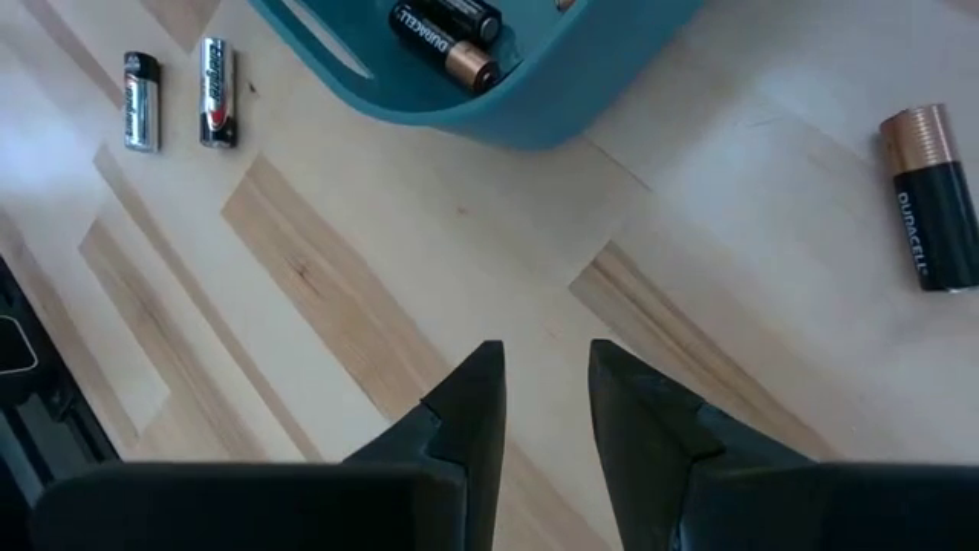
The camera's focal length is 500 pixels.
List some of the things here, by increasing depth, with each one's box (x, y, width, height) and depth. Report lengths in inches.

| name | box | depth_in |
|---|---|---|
| blue plastic bin | [251, 0, 450, 148] | 4.4 |
| black copper battery | [881, 104, 98, 188] | 5.0 |
| black copper battery | [389, 2, 111, 91] | 6.8 |
| black copper battery | [199, 37, 38, 111] | 9.1 |
| small silver black battery | [124, 52, 37, 100] | 9.9 |

